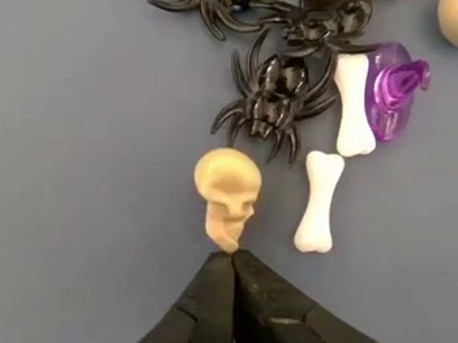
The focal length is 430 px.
Query: Panning a tight window horizontally from the skull toward the bone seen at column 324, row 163: is that a pan to the right or left?
A: right B: left
Result: A
Query: Would the bone get closer to the centre if the camera's view shifted right?
A: yes B: no
Result: A
